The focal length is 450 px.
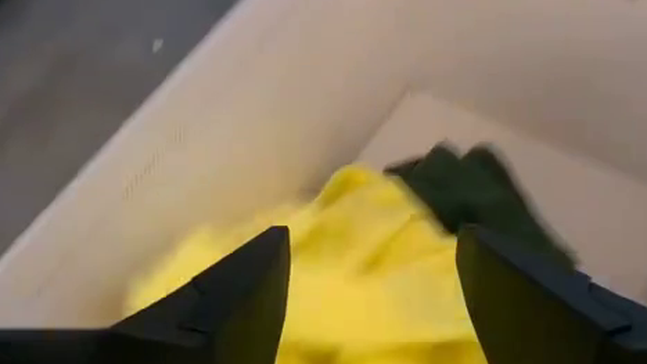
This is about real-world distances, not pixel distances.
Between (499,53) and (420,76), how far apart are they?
98 mm

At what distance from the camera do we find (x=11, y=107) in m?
1.802

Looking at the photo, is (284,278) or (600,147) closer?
(284,278)

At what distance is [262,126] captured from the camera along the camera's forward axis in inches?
12.75

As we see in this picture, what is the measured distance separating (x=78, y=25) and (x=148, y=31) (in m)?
0.407

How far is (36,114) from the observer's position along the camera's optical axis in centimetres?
173.8

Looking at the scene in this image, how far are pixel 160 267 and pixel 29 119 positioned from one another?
1806 millimetres

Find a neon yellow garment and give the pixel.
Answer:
(363, 294)

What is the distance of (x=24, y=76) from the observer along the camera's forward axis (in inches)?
73.97

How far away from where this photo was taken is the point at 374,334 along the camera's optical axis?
23.6 cm

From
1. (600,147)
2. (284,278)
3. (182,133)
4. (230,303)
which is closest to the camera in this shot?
(230,303)

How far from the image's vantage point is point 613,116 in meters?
0.335

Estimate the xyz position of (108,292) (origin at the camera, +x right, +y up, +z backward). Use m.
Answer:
(-0.130, -0.067, -0.273)

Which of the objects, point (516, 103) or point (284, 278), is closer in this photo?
point (284, 278)

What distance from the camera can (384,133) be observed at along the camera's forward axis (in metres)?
0.456

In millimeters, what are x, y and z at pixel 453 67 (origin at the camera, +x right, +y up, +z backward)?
(119, 105, -406)

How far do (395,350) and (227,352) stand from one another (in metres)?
0.189

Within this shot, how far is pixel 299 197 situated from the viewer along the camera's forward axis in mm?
406
